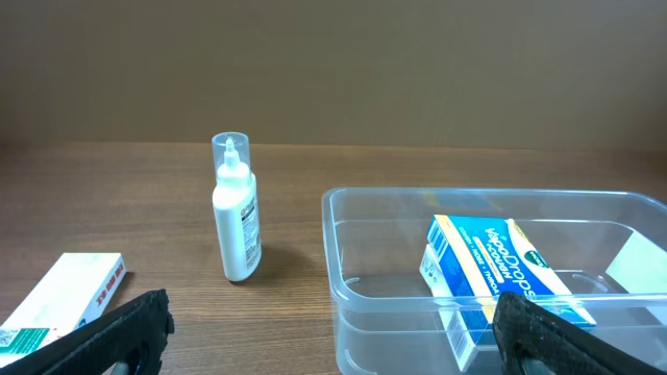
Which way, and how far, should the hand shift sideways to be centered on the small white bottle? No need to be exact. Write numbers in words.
left by eighty-four millimetres
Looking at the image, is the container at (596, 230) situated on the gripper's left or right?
right
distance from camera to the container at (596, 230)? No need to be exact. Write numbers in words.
three hundred thirty-five millimetres
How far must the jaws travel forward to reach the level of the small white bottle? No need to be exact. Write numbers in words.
one hundred eighty-four millimetres
